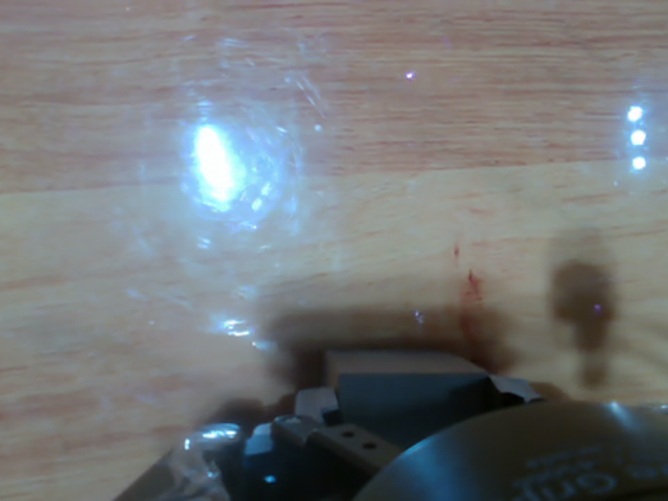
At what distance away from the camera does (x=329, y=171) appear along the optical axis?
24.3cm

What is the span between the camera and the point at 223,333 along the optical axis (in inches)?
9.41

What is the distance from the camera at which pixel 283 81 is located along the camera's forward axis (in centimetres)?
24.1

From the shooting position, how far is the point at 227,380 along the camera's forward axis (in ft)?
0.785

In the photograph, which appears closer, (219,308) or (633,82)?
(219,308)

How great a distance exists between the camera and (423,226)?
9.78 inches

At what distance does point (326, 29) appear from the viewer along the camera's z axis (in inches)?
9.56

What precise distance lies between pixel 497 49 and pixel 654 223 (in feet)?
0.307

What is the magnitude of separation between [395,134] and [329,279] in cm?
6.2

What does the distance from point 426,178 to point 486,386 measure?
9.7 centimetres

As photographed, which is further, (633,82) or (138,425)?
(633,82)

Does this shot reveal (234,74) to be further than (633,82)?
No

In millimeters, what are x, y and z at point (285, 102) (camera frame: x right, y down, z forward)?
(-18, -57, 241)

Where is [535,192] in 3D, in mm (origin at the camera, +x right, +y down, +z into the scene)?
(79, -23, 254)

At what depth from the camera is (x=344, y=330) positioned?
24.5cm

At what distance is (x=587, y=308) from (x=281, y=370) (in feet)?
0.407

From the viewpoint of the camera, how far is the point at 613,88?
0.846ft

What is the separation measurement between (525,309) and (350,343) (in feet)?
0.233

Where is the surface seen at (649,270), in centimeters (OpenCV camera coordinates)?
(12.6, 0.8, 26.0)

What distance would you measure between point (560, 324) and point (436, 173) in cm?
7.8

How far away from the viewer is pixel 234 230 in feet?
0.785
